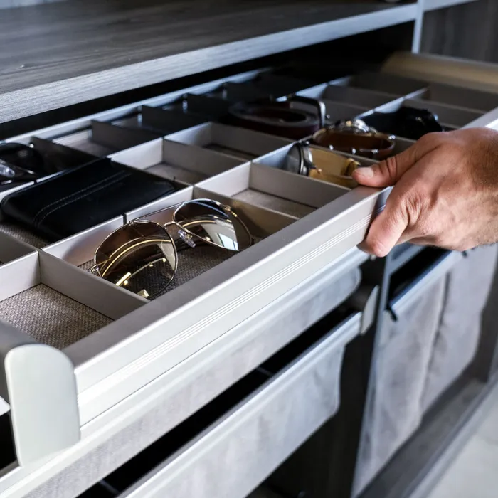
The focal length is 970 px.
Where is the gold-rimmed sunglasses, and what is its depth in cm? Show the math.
Position in the image: (159, 248)
Edges: (92, 272), (239, 217)
Apparent span = sqrt((239 - 92)**2 + (272 - 217)**2) = 157 px
Real span ~ 12.0 cm
Depth = focal length * real span / apparent span = 970 * 12.0 / 157 = 74.1 cm
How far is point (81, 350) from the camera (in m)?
0.61
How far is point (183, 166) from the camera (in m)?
0.91
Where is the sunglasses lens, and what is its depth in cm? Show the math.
Position in the image: (138, 258)
Edges: (96, 253), (176, 262)
Apparent span = sqrt((176 - 96)**2 + (262 - 253)**2) = 81 px
Real span ~ 6.1 cm
Depth = focal length * real span / apparent span = 970 * 6.1 / 81 = 73.0 cm
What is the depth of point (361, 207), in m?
0.78
